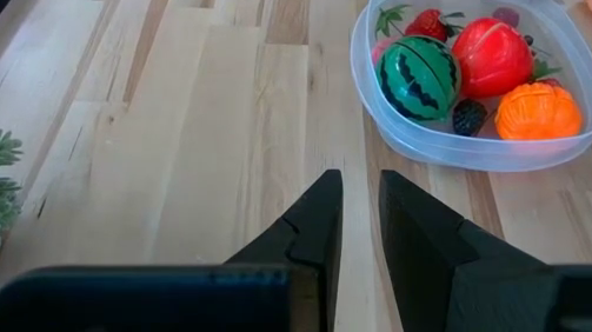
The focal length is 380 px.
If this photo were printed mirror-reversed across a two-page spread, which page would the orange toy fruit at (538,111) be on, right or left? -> left
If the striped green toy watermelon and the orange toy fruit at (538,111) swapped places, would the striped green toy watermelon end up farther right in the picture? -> yes
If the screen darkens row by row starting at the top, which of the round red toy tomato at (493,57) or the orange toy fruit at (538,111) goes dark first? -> the round red toy tomato
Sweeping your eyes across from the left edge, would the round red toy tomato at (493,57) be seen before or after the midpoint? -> after
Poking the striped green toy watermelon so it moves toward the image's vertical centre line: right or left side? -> right
